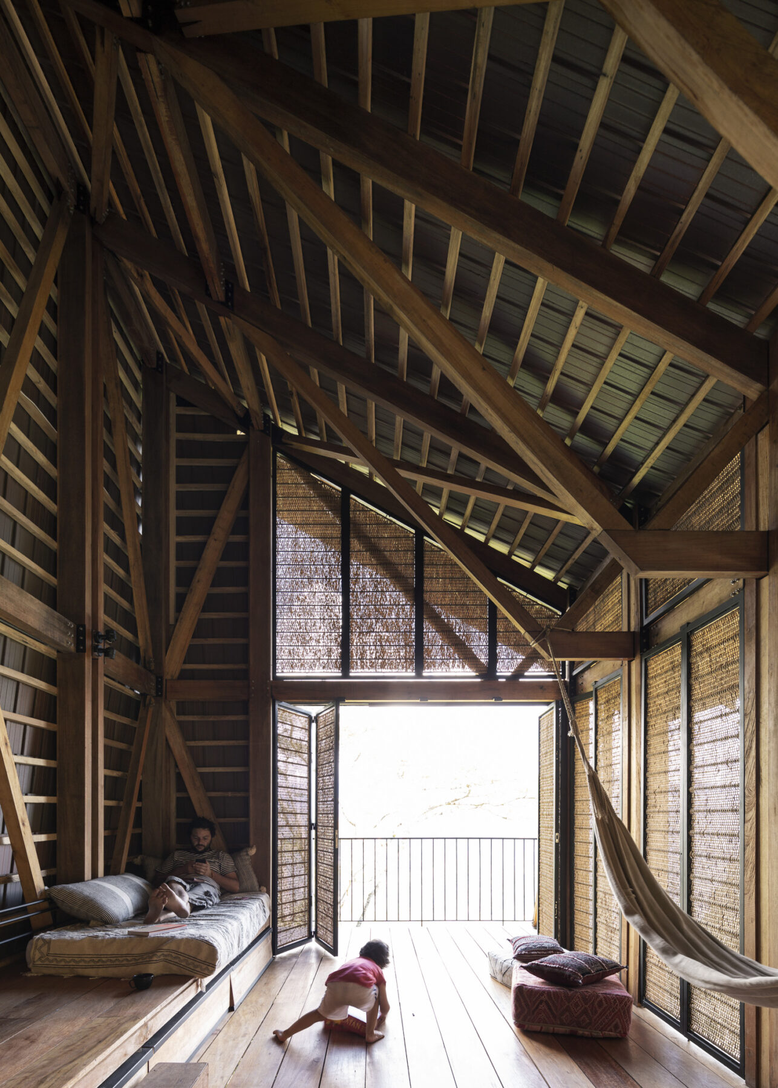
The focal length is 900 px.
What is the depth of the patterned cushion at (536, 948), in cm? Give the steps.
Edge pixels: (513, 958), (560, 945)
Actual size ≈ 31.9 cm
Size in the image = sqrt((560 - 513)^2 + (958 - 945)^2) = 49 px
Depth = focal length * actual size / size in the image = 900 * 31.9 / 49 = 585.9 cm
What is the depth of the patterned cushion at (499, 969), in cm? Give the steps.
Edge pixels: (500, 952), (500, 983)
Actual size ≈ 21.2 cm
Size in the image = 983 - 952 = 31 px
Depth = focal length * actual size / size in the image = 900 * 21.2 / 31 = 615.5 cm
